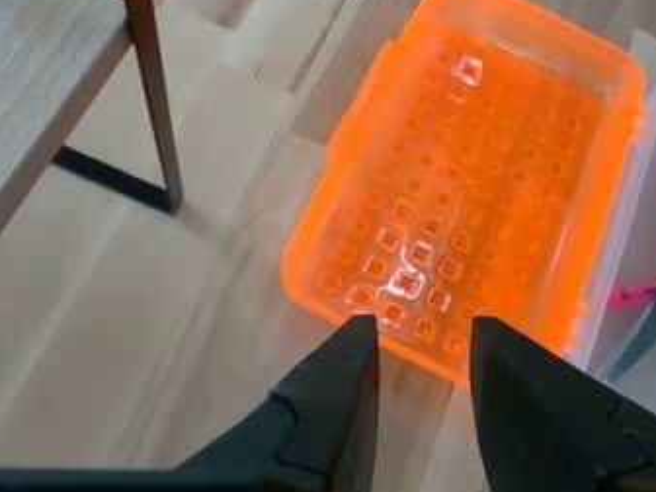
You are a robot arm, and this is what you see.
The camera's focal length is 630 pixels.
foreground pick, the point at [241, 305] vs the point at [641, 453]: the point at [641, 453]
the orange lid at [461, 174] z distance from camera: 13.6 in
range to the point at [170, 438]: 11.2 in
lens-to-point at [442, 209] distance: 13.2 in
the point at [430, 428] depth from viewpoint: 11.7 in
the point at [102, 383] z-depth: 11.4 in
the point at [71, 125] distance from lens: 7.0 in
